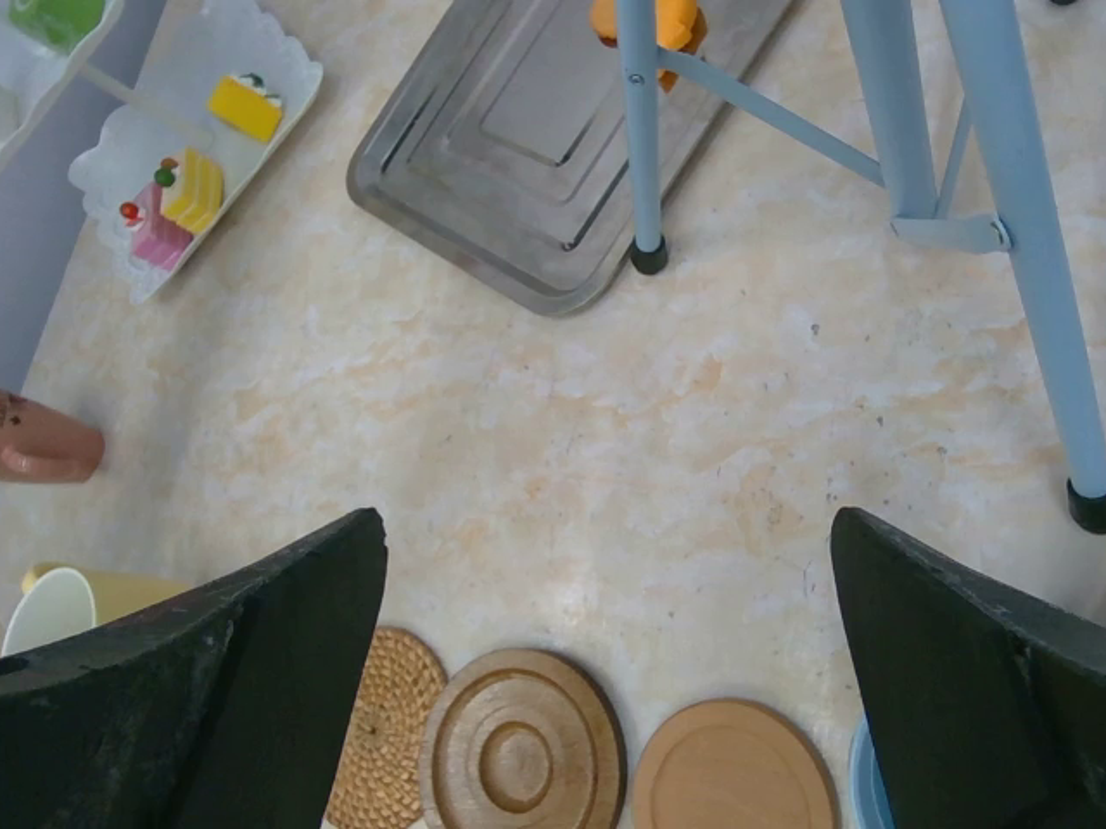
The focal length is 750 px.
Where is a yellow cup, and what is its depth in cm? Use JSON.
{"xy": [75, 596], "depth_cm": 40.4}
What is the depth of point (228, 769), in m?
0.09
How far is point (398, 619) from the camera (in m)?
0.43
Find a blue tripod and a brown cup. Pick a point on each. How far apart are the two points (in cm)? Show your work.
Blue tripod: at (1017, 232), depth ≈ 19.1 cm
Brown cup: at (4, 439), depth ≈ 53.0 cm
Difference across the image ≈ 55.2 cm
Depth difference = 53.0 − 19.1 = 33.9 cm
Distance = √(difference across the image² + depth difference²) = √(55.2² + 33.9²) = 64.8 cm
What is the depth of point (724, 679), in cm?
33.8
